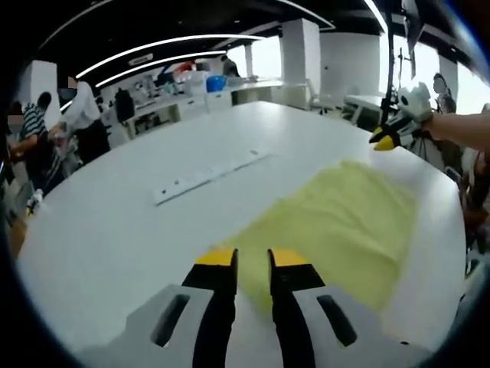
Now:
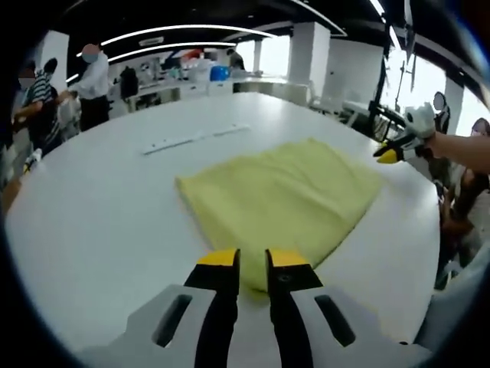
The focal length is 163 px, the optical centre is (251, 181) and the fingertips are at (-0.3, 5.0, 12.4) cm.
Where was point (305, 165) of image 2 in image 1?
[348, 199]
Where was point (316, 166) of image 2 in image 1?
[360, 199]
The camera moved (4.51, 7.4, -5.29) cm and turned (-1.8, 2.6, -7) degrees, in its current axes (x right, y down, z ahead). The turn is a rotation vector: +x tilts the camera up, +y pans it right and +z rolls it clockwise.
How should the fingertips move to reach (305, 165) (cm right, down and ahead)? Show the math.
In image 1: (348, 199)
Lens distortion: too large to triangulate
Estimated depth ~ 29.6 cm
Right of the camera ~ 10.1 cm
Down from the camera ~ -3.0 cm
From the fingertips = (right, down, depth) - fingertips = (10.1, -3.0, 29.6) - (-0.3, 5.0, 12.4) = (10.4, -8.0, 17.2) cm
If I closed now, would that point be between the fingertips? no
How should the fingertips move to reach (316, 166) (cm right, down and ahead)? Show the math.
In image 1: (360, 199)
Lens distortion: too large to triangulate
Estimated depth ~ 29.5 cm
Right of the camera ~ 12.5 cm
Down from the camera ~ -2.7 cm
From the fingertips = (right, down, depth) - fingertips = (12.5, -2.7, 29.5) - (-0.3, 5.0, 12.4) = (12.8, -7.7, 17.1) cm
If I closed now, would that point be between the fingertips? no
